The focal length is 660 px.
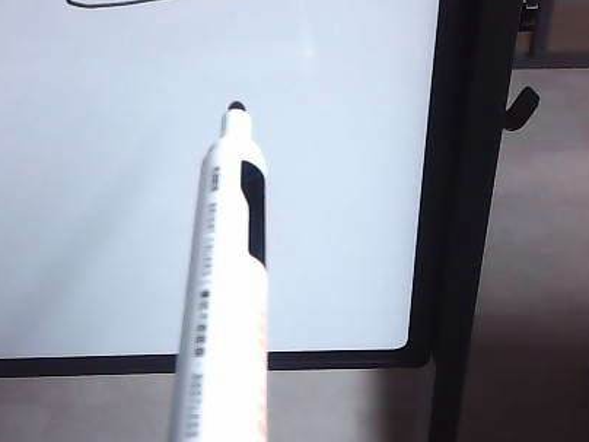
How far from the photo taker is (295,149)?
384mm

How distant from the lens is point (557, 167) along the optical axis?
229.3cm

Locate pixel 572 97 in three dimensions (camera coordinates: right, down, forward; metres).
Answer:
(1.186, -0.528, 2.892)

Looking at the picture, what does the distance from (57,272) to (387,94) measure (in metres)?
0.232

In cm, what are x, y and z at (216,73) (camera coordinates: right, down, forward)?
(-4.2, -7.9, 35.9)

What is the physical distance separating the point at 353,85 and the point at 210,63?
0.078 metres

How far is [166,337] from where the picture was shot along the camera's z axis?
45.0cm

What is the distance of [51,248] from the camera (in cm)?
41.1

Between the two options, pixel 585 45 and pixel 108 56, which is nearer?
pixel 108 56

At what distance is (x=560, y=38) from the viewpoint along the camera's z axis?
121.23 inches

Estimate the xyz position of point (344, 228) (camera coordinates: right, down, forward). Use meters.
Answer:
(0.031, 0.005, 0.412)

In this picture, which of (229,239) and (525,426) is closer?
(229,239)

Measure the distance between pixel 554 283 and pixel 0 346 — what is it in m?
1.531

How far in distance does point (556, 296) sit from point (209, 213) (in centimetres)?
167.9

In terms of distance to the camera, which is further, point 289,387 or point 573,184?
point 573,184

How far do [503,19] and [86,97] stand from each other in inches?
8.68

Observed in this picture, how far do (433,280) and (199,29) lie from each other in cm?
21.0

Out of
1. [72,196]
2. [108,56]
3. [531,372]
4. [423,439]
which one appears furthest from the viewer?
[531,372]

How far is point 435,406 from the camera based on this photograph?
1.552ft

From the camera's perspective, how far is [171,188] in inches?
15.47

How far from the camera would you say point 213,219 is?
0.126m

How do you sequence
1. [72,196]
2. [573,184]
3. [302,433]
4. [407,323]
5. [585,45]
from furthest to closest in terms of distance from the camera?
[585,45], [573,184], [302,433], [407,323], [72,196]

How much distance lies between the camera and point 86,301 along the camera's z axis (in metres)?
0.432
